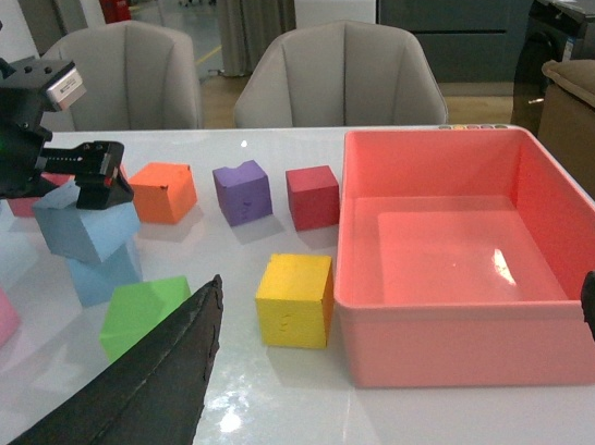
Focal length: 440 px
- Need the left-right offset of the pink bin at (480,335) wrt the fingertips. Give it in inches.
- Roughly 3.5 inches to the right.
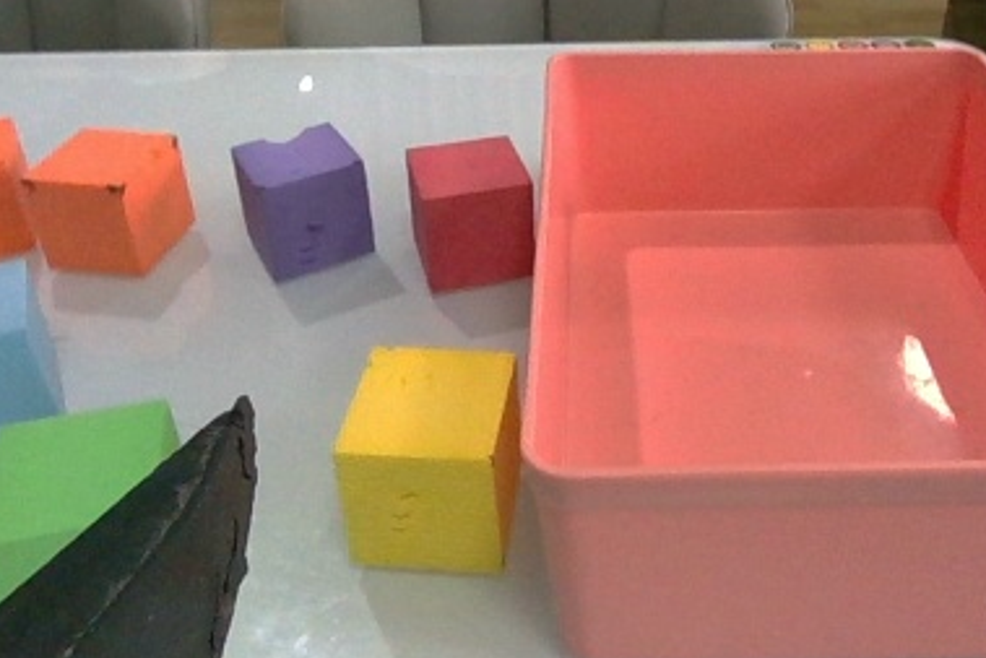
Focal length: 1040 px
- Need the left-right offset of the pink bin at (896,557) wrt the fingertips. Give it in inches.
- Roughly 3.9 inches to the right.
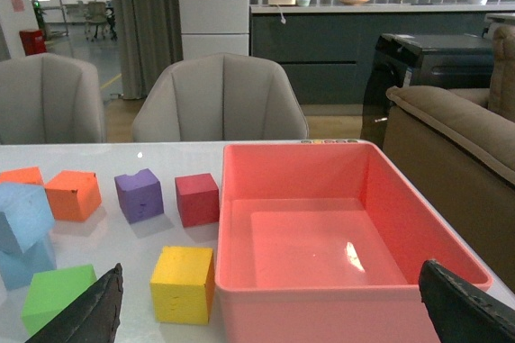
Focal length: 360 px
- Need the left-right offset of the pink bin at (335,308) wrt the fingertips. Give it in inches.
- Roughly 3.4 inches to the right.
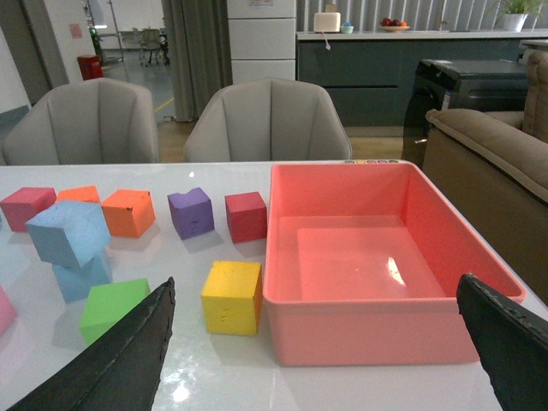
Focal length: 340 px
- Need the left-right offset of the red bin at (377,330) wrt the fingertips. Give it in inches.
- Roughly 3.6 inches to the right.
